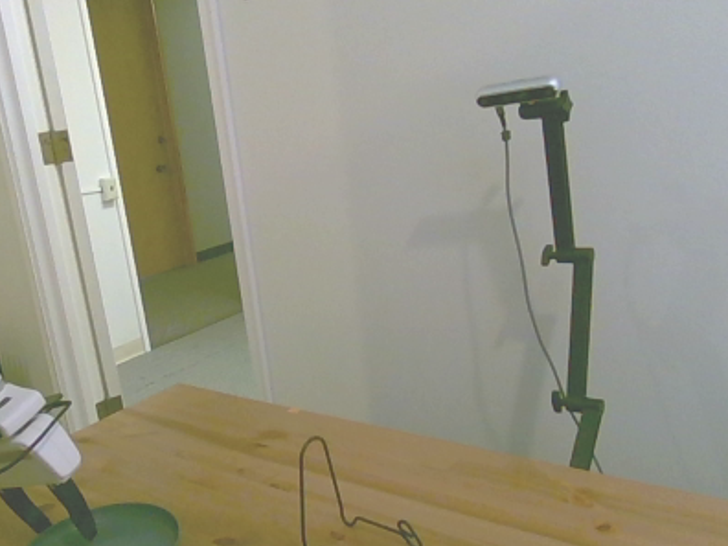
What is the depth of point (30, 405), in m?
0.819
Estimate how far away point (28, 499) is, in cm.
93.0
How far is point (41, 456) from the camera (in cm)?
80.8
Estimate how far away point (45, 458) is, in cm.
80.8
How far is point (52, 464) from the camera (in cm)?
81.1
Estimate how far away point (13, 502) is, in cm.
92.2
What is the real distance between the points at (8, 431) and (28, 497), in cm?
17.8
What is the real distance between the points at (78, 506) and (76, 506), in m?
0.003
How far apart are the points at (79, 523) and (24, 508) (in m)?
0.096
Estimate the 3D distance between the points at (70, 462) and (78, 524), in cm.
9.9
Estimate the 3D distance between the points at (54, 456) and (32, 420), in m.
0.050
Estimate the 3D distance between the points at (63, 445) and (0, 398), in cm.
9.3
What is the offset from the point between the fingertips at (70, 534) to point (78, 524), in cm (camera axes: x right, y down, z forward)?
2.2, -2.6, -4.5
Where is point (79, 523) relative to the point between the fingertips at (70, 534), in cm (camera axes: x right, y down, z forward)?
2.4, -2.8, -4.5
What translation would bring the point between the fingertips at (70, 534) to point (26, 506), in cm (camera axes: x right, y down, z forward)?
-5.8, -3.4, 0.4
